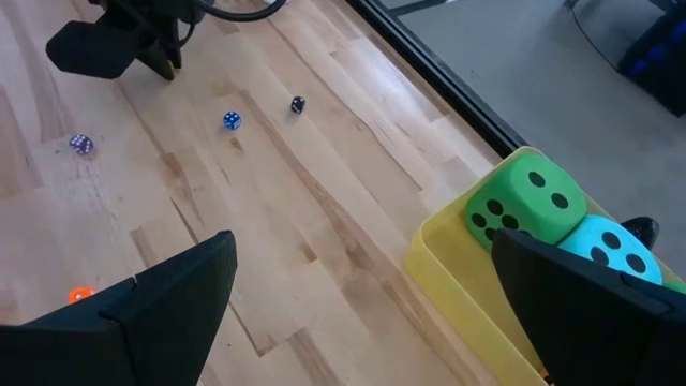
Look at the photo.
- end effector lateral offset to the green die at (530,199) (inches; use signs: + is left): -6.2
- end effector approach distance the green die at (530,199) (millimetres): 192
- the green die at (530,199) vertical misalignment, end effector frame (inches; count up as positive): -2.4
